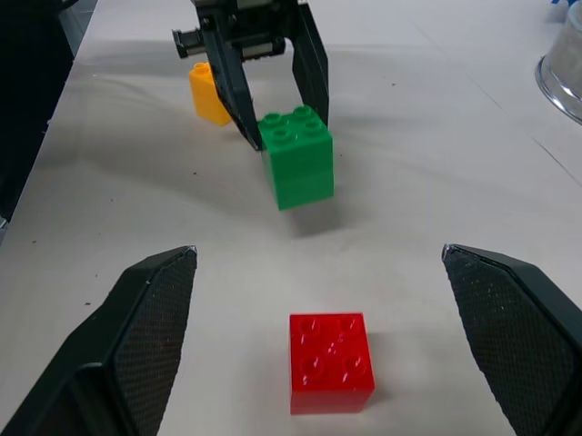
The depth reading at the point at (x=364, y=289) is 18.4 cm.
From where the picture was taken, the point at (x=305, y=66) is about 20.0 cm away.
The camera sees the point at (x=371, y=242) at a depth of 20.3 cm.
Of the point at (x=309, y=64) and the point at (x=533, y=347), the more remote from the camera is the point at (x=309, y=64).
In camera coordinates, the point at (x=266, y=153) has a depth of 17.2 cm.
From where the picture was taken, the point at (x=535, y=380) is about 6.6 cm away.
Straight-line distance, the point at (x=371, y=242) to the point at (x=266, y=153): 8.0 cm.
